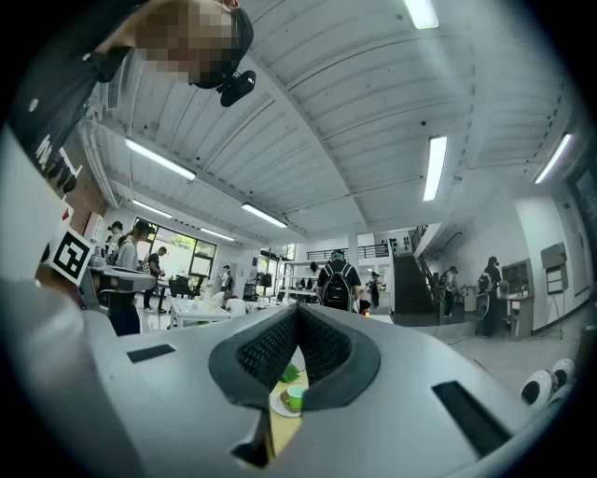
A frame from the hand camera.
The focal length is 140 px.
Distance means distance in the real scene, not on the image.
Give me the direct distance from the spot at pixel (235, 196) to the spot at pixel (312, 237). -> about 253.8 centimeters
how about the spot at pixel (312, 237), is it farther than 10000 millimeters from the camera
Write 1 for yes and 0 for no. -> 0
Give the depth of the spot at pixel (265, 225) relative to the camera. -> about 403.8 centimeters
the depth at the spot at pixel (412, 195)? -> about 220.4 centimeters
